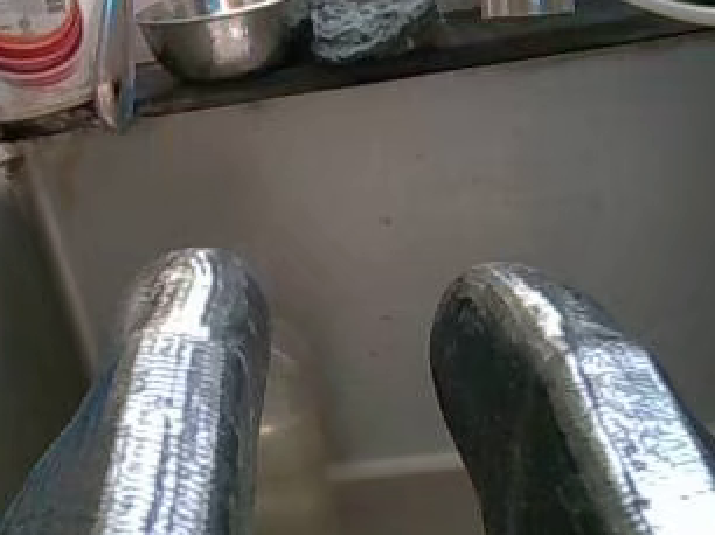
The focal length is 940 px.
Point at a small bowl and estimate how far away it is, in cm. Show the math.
Position in the image: (225, 31)
Endpoints: (151, 46), (309, 14)
Size in the image = sqrt((309 - 151)^2 + (46 - 14)^2) = 161 px
Real size ≈ 7.4 cm
Depth = focal length * real size / size in the image = 940 * 7.4 / 161 = 43.2 cm
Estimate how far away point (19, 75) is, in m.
0.426
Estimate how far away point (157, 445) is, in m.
0.063
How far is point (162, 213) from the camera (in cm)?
45.8
